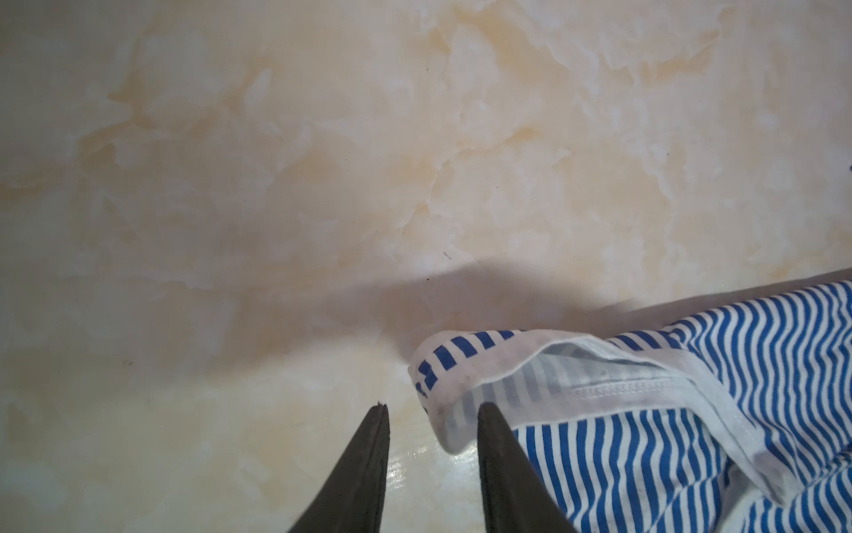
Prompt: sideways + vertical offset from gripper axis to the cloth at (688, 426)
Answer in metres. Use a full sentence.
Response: To center the cloth at (688, 426) on the tool axis, the gripper moves 0.141 metres to the right and 0.061 metres down.

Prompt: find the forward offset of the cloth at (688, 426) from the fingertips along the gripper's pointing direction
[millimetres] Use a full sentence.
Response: Only counting the approach direction, the cloth at (688, 426) is forward of the fingertip plane by 43 millimetres.

